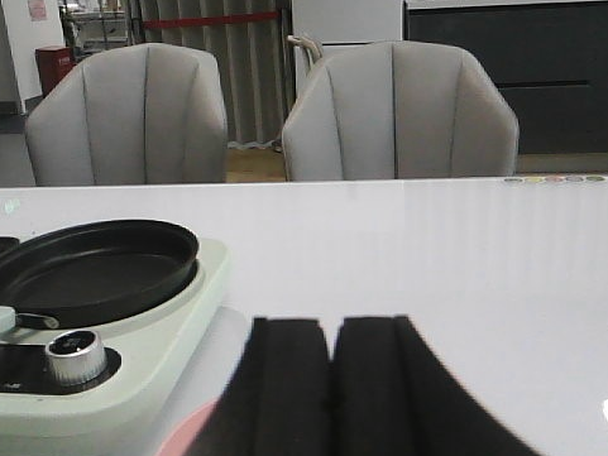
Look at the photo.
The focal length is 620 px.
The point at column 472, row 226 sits 74.4 cm from the camera.
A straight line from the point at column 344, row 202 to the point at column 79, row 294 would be 42.3 cm long.
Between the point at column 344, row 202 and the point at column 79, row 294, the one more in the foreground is the point at column 79, row 294.
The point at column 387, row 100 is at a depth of 136.4 cm.
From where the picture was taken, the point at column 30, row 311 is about 43.7 cm away.
